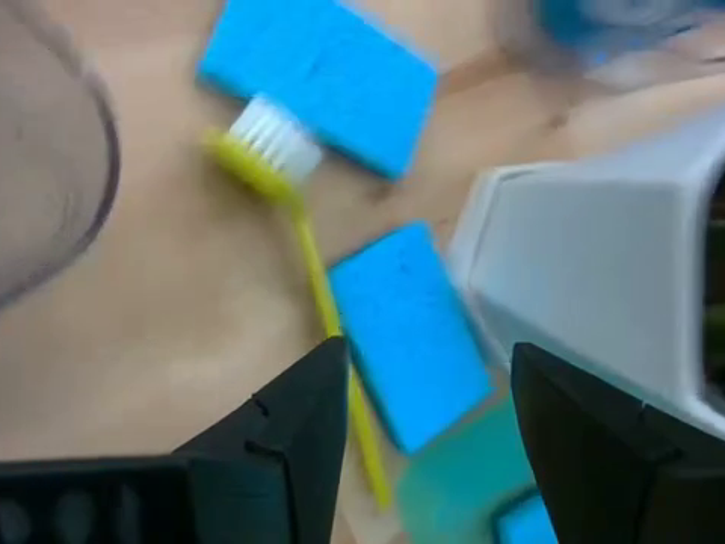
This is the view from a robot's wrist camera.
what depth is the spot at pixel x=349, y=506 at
The spot at pixel x=349, y=506 has a depth from the camera of 24.9 centimetres.
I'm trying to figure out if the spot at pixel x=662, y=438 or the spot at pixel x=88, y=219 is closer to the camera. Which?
Between the spot at pixel x=662, y=438 and the spot at pixel x=88, y=219, the one closer to the camera is the spot at pixel x=662, y=438.
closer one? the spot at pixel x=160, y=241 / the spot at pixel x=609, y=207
Of the spot at pixel x=609, y=207 and the spot at pixel x=160, y=241, the one nearer the lens is the spot at pixel x=609, y=207.
